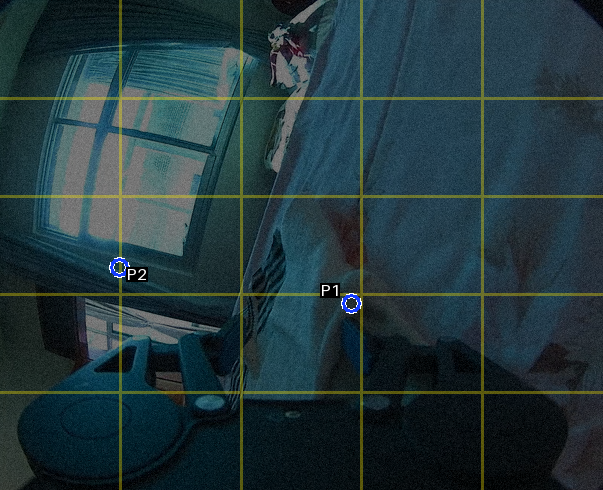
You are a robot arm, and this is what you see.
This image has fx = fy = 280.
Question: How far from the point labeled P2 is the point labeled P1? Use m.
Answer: 2.108 m

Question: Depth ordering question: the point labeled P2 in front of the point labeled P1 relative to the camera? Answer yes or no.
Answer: no

